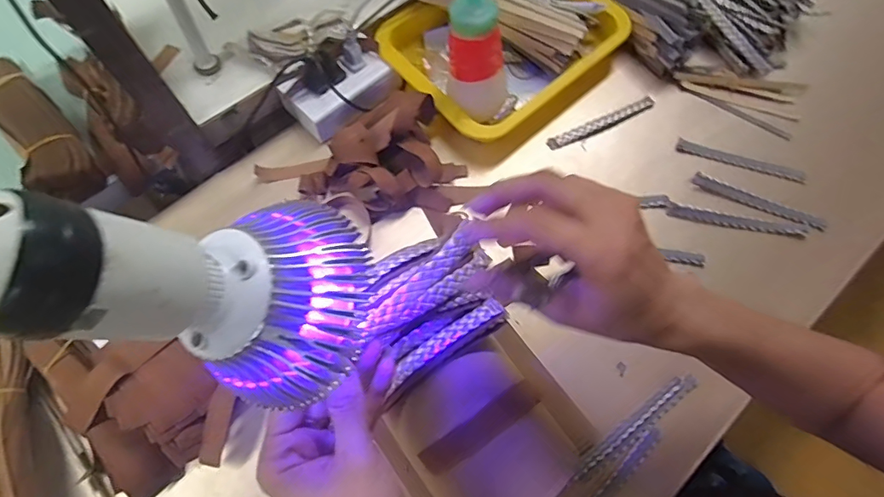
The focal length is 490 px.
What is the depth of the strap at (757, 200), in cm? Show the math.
Edge pixels: (693, 177), (824, 229)
Physical size ≈ 15.2 cm
Size in pixels = sqrt((824 - 693)^2 + (229 - 177)^2) = 141 px
Distance = focal length * physical size / size in pixels = 490 * 15.2 / 141 = 52.8 cm
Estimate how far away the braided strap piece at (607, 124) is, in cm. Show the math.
Edge pixels: (548, 146), (654, 100)
Physical size ≈ 13.1 cm
Size in pixels = sqrt((654 - 548)^2 + (146 - 100)^2) = 116 px
Distance = focal length * physical size / size in pixels = 490 * 13.1 / 116 = 55.3 cm
